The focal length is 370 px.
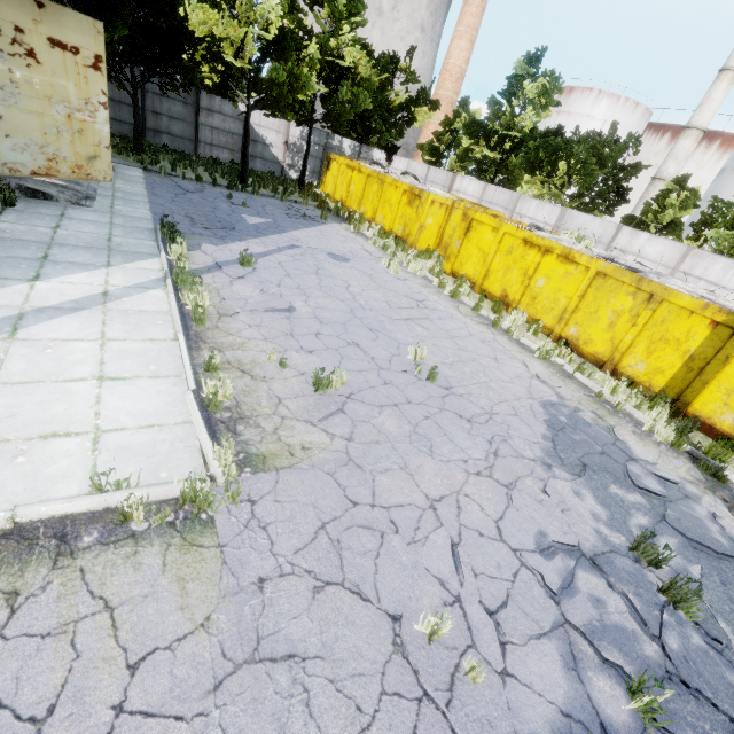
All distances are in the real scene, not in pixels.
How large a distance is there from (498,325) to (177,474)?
9.58m

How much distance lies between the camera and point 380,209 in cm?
1922

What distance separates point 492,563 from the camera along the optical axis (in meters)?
4.04

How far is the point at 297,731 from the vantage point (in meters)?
2.49

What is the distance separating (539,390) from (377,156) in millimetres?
27847

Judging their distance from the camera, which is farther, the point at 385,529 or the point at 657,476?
the point at 657,476

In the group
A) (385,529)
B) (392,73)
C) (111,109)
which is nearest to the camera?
(385,529)

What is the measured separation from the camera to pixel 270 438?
4.70 m

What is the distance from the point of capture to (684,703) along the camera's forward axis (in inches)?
130

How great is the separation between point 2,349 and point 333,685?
5.52 m

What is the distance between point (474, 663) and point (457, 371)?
5503 mm

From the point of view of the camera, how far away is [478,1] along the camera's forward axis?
5791 cm

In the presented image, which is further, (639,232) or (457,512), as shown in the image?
(639,232)

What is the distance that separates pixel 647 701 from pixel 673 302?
886 cm

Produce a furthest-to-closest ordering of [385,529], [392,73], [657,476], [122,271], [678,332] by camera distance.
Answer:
[392,73] > [678,332] > [122,271] > [657,476] > [385,529]

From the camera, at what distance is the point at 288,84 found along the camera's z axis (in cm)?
1802

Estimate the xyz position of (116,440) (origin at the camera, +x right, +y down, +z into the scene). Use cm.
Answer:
(-276, 81, 404)

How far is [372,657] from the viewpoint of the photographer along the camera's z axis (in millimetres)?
2977

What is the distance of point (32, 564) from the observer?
9.42 ft

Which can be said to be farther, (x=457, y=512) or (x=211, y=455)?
(x=457, y=512)

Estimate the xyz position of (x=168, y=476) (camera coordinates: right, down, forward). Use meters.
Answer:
(-2.08, 1.15, 3.84)

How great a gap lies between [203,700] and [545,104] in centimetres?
3018

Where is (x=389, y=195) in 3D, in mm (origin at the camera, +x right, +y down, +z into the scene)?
(1128, -8650, 18516)
